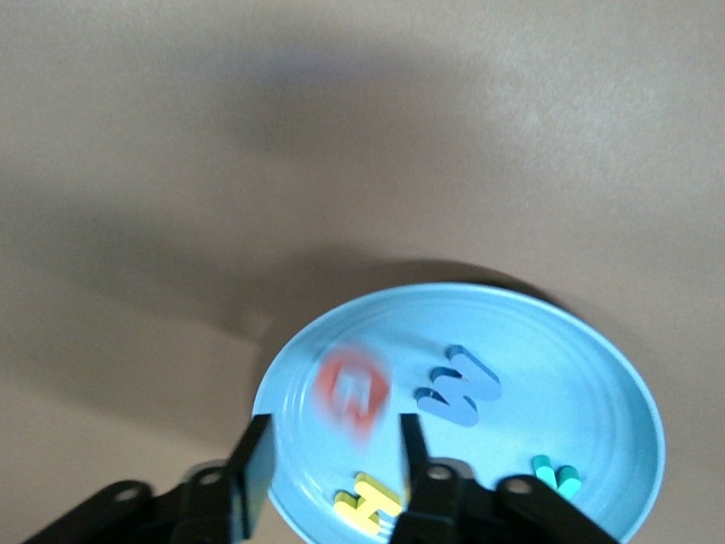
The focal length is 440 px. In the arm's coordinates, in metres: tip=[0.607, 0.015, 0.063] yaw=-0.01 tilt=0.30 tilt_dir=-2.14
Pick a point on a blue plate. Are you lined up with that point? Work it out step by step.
Blue plate: at (574, 405)
Where the gripper would land: (361, 350)
Error right in the picture ~ 0.105 m
Error up in the picture ~ -0.023 m
Picture right, in the arm's axes = (cos(yaw), sin(yaw)) = (cos(-0.01), sin(-0.01)) = (1.000, -0.010)
Picture up, in the arm's axes = (-sin(yaw), cos(yaw)) = (0.010, 1.000)
Move = error right * picture right + error up * picture up = 0.105 * (1.000, -0.010) + (-0.023) * (0.010, 1.000) = (0.105, -0.024) m
Goal = tip + move = (0.607, 0.015) + (0.105, -0.024) = (0.712, -0.009) m
Length of the move = sqrt(0.105**2 + (-0.024)**2) = 0.108 m
Lined up (within 0.02 m)? 0.108 >= 0.02, so no
